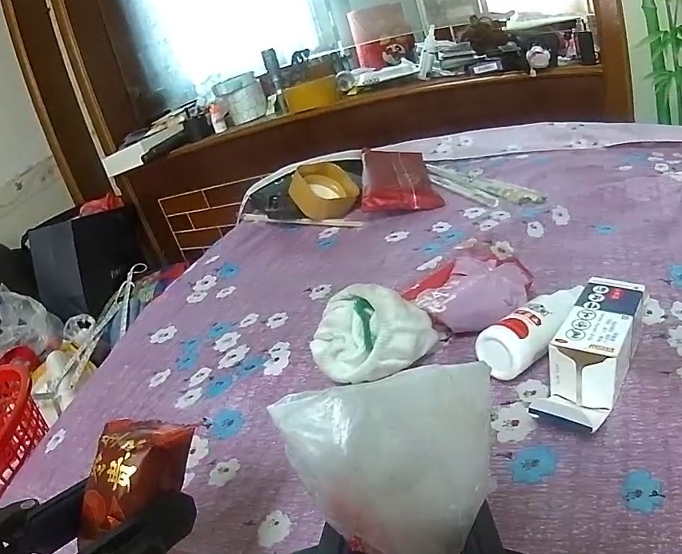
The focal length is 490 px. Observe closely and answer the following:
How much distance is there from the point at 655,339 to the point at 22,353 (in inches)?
47.15

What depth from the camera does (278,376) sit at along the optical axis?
1.043 feet

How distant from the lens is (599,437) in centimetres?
20.0

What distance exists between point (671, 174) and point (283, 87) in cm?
83.2

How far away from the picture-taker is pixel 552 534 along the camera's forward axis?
165 millimetres

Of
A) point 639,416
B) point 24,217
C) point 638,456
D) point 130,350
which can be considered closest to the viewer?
point 638,456

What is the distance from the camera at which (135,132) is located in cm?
124.2

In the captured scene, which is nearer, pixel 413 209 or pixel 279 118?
pixel 413 209

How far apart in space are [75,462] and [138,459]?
20.4 centimetres

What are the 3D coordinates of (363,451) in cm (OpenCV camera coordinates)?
(0.5, 3.7, 10.1)

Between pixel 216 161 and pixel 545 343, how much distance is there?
0.98 m

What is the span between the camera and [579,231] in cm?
38.4

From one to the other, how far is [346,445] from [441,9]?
102.6 cm

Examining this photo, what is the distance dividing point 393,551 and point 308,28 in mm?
1145

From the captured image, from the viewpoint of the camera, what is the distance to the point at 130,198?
4.287ft

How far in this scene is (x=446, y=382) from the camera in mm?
108

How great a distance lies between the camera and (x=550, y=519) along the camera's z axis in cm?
17.2

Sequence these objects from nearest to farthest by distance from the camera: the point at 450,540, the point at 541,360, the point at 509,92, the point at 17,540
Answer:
the point at 450,540 → the point at 17,540 → the point at 541,360 → the point at 509,92

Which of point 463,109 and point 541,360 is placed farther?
point 463,109

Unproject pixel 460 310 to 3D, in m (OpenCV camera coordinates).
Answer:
(0.070, 0.019, 0.284)

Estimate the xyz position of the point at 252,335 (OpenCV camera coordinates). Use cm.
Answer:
(-7.0, 4.4, 38.1)

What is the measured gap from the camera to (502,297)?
0.919ft

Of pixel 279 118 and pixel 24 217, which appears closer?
pixel 279 118
